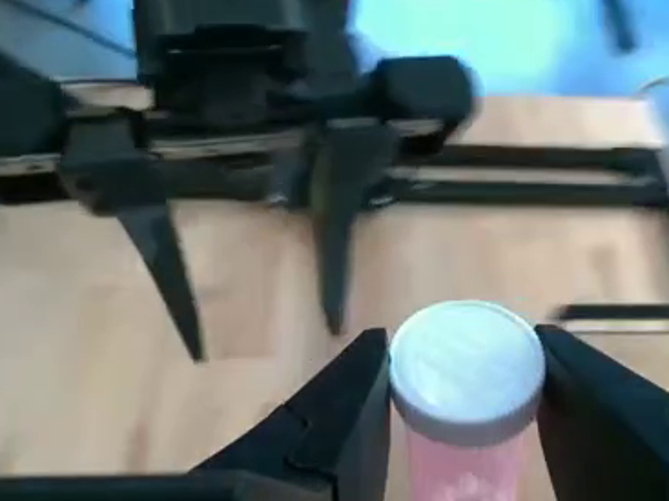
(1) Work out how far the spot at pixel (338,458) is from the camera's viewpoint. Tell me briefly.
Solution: That's 2.4 inches.
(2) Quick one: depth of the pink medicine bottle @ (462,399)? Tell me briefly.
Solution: 3.5 inches, roughly.
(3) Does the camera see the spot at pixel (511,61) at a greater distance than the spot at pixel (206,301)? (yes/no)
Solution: yes
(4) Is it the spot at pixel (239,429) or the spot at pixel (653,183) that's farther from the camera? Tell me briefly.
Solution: The farther one is the spot at pixel (653,183).
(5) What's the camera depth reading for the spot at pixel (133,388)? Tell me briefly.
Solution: About 20.3 inches.
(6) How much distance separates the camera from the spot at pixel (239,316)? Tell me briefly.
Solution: Somewhere near 21.8 inches.
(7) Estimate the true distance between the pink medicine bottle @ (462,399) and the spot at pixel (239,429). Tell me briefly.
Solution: It comes to 17.0 inches.
